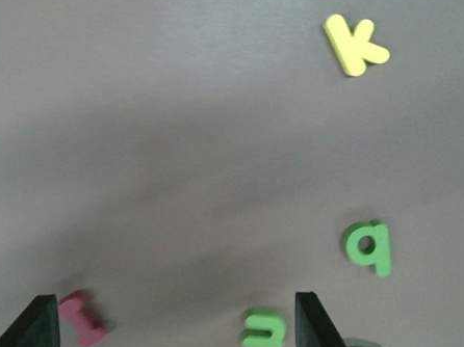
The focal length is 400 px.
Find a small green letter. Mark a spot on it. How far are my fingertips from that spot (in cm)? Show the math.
Where the fingertips would meet: pixel (177, 299), depth ≈ 16.4 cm
Small green letter: pixel (376, 255), depth ≈ 22.7 cm
Forward = object depth - fingertip depth = 22.7 - 16.4 = 6.3 cm
Right of the fingertips ≈ 10.8 cm
Down from the fingertips ≈ -0.2 cm
Total distance = √(forward² + right² + down²) = √(6.3² + 10.8² + (-0.2)²) = 12.5 cm
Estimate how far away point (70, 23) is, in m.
0.207
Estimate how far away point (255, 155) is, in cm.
22.2
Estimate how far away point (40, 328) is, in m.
0.132
